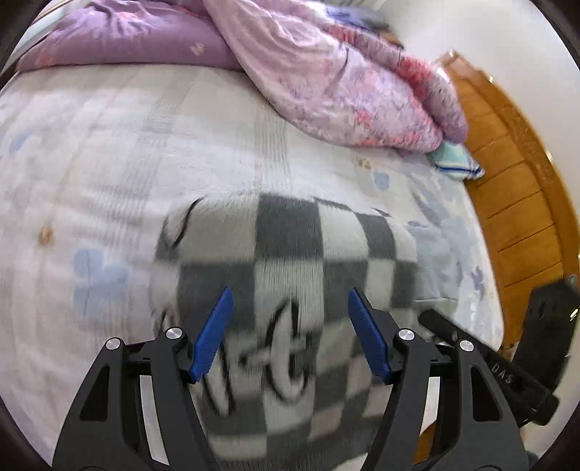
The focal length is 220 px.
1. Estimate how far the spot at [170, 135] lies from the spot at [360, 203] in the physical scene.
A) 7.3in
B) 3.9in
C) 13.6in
C)
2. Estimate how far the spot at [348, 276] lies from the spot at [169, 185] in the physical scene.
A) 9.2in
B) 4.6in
A)
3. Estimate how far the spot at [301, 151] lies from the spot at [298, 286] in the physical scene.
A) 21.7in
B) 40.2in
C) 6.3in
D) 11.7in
D)
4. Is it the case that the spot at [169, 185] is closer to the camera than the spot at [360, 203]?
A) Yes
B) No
A)
